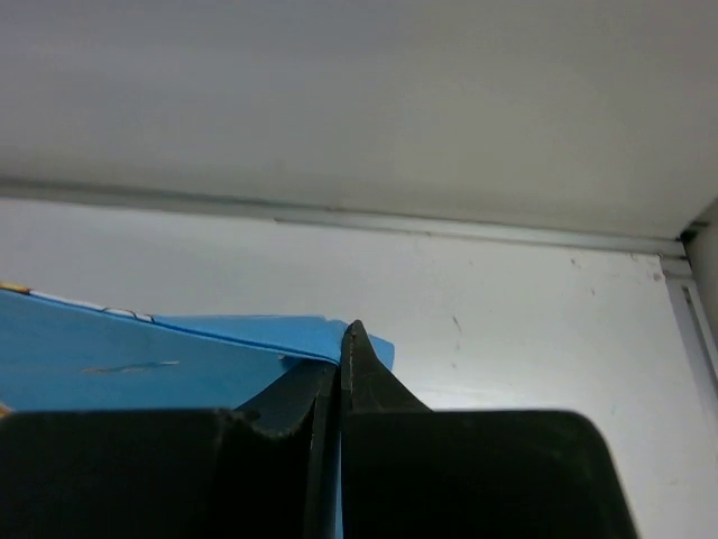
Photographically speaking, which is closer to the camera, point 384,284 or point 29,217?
point 384,284

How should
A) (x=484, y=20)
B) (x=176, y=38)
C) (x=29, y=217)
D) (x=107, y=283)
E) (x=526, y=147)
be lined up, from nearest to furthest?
(x=484, y=20), (x=176, y=38), (x=526, y=147), (x=107, y=283), (x=29, y=217)

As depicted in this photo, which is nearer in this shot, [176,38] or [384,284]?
[176,38]

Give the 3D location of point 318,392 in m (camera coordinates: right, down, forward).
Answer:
(-0.008, 0.023, 0.086)

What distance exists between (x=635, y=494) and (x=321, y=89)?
50.6 cm

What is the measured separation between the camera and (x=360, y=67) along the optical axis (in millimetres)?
429

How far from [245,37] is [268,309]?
283mm

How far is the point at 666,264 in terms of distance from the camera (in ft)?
1.879

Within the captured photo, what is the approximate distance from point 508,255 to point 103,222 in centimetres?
53.0

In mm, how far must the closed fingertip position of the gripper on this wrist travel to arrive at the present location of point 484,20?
353

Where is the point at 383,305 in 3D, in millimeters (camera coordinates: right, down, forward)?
(26, 39, 523)

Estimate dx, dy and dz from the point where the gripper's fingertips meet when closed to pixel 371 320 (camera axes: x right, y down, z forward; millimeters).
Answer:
(17, 36, 364)

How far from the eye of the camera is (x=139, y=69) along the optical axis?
44.9 centimetres

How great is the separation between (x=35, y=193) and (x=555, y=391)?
2.337 feet

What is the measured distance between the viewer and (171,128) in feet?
1.677

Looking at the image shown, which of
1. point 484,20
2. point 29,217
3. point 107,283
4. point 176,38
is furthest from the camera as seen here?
point 29,217

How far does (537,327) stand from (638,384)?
0.120m

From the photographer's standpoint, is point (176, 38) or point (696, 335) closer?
point (176, 38)

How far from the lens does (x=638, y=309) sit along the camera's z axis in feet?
1.739

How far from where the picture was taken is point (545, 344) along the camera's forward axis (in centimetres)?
50.4

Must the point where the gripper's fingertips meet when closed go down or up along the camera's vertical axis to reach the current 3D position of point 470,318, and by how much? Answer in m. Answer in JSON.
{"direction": "down", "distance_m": 0.034}

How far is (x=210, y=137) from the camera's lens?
1.698 ft

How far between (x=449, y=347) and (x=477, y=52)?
11.89 inches

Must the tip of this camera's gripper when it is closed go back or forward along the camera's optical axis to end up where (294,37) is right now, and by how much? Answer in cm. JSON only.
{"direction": "forward", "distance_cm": 26.0}

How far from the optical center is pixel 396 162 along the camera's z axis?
20.71 inches

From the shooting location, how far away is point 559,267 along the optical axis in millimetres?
560

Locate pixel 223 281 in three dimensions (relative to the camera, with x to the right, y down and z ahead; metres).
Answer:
(-0.166, 0.010, 0.535)
